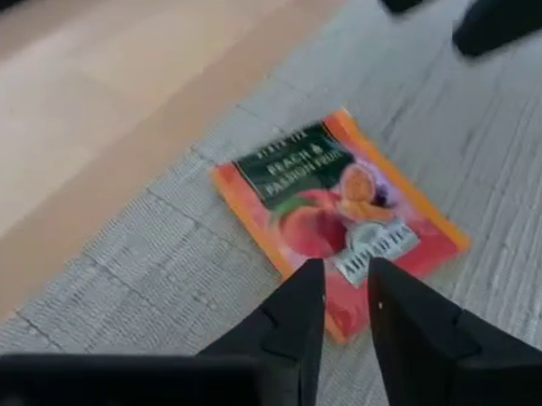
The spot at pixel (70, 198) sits 16 centimetres from the camera.
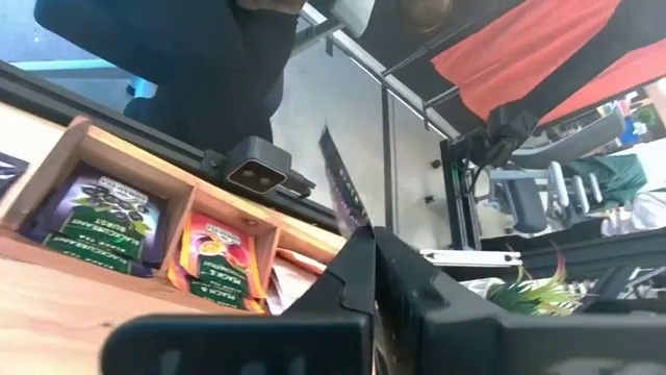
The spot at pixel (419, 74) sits 259 centimetres from the camera.
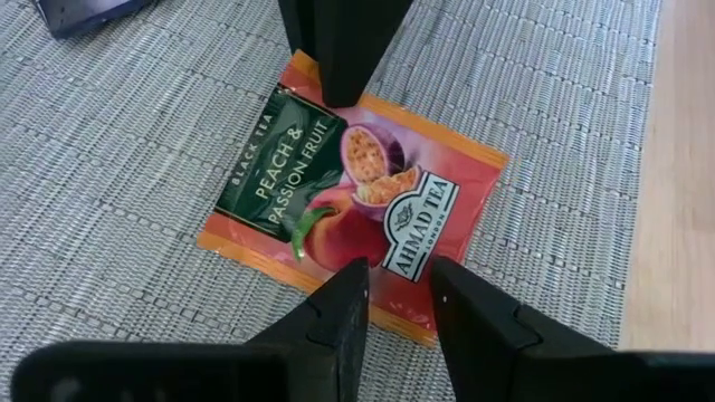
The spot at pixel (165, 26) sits 15 centimetres from the camera.
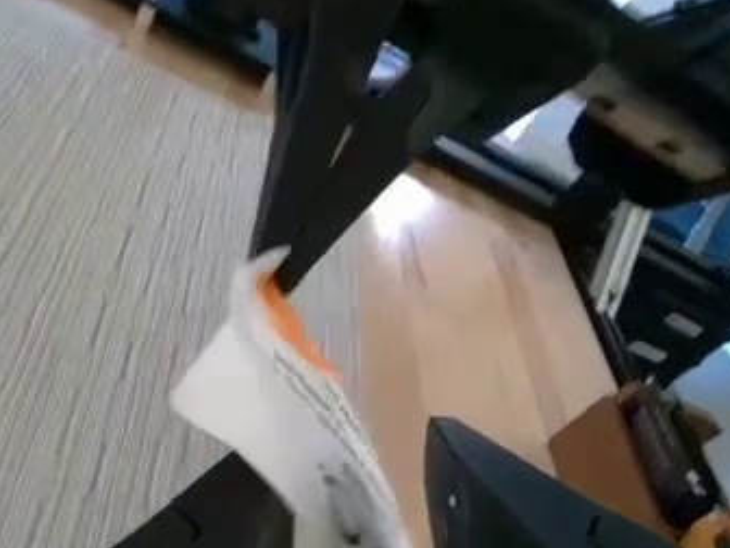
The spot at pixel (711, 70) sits 18 centimetres from the camera.
